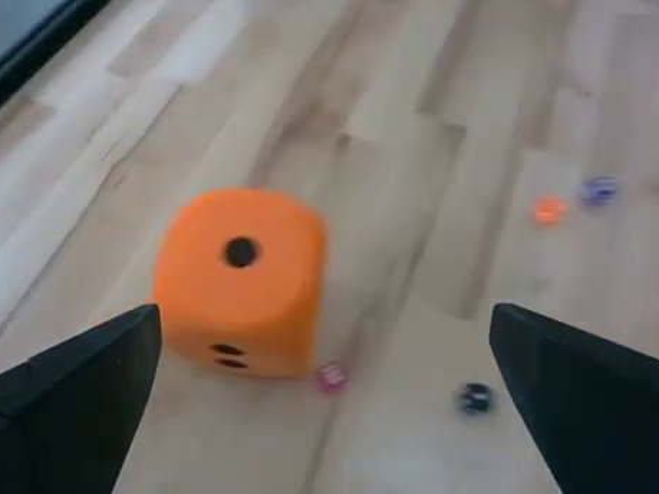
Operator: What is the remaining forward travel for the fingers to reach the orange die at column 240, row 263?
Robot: 0.105 m in the pointing direction.
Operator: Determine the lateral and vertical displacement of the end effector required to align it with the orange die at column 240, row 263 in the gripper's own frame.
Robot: You'd move 0.032 m to the left and 0.030 m down.
